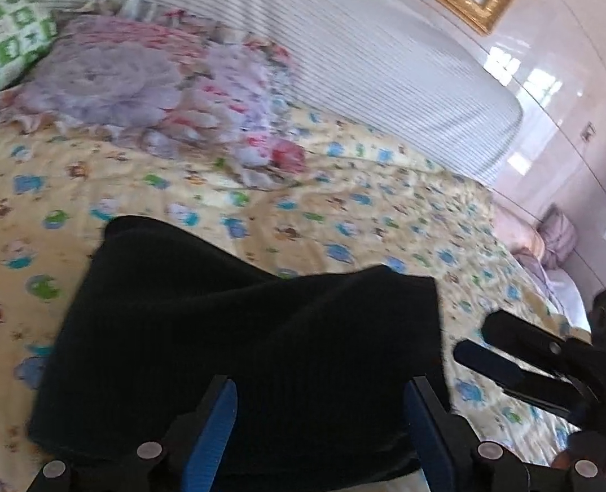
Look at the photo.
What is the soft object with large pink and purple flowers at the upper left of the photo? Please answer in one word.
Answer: Pillow
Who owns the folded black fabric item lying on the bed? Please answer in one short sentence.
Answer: The photo does not show who owns it.
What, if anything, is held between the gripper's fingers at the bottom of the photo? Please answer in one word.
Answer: Nothing
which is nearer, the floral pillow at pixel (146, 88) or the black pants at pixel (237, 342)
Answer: In the comparison between the floral pillow at pixel (146, 88) and the black pants at pixel (237, 342), the closer to the camera is the black pants.
